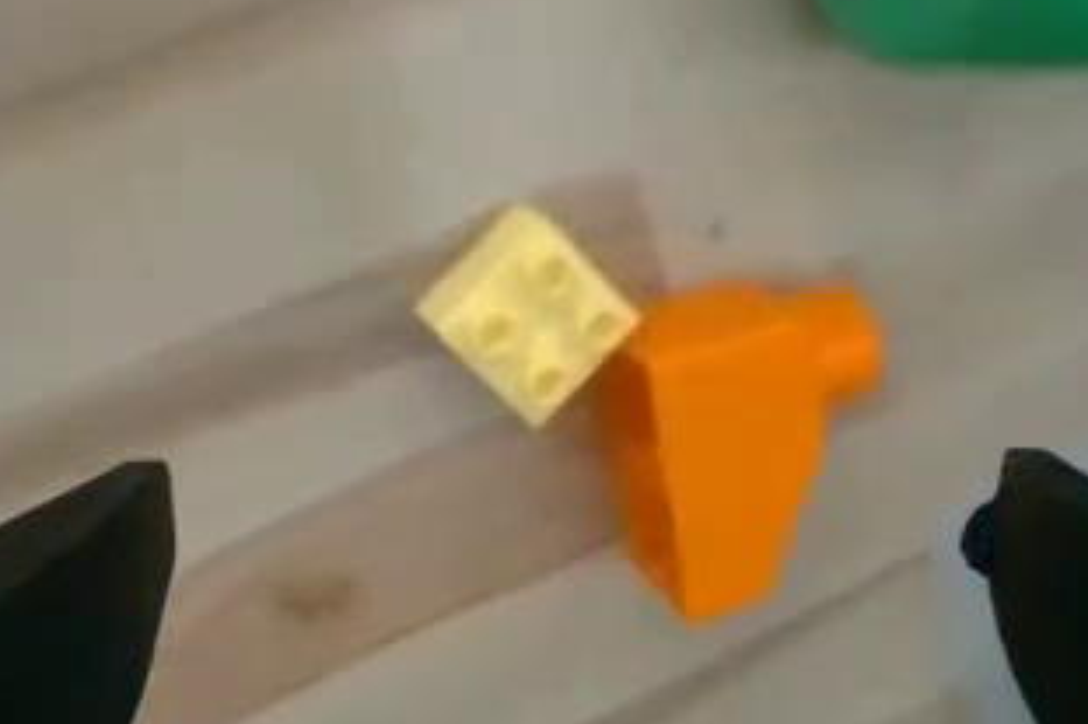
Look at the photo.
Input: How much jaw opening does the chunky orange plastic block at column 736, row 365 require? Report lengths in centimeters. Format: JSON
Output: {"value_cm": 4.9}
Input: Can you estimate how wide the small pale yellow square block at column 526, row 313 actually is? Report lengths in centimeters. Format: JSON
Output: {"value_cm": 3.5}
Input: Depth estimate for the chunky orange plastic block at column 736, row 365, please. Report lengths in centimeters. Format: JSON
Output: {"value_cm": 22.9}
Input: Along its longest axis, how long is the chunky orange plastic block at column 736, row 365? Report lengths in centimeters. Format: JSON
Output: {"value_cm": 6.9}
